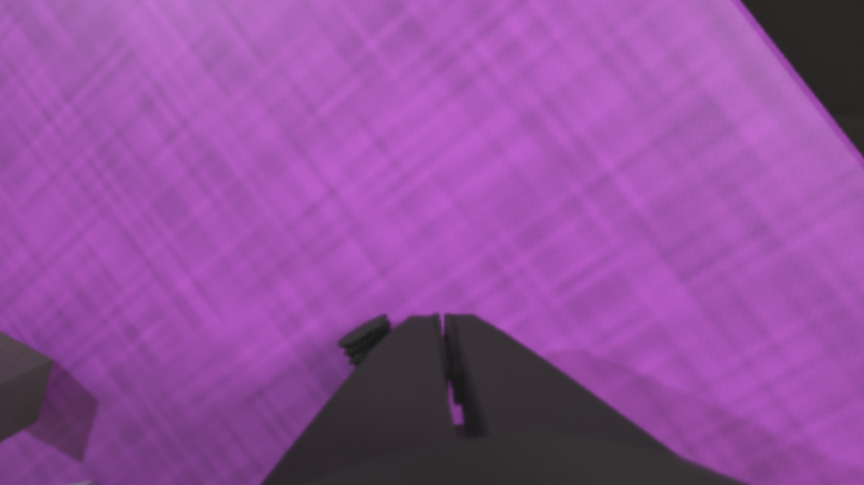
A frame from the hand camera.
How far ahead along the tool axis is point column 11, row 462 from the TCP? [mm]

~57 mm

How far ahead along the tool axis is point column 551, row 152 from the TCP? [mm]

~33 mm

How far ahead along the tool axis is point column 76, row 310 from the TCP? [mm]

~59 mm

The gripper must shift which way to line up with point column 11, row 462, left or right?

left

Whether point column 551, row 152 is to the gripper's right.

yes

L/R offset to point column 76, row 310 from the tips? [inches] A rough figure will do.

4 in to the left

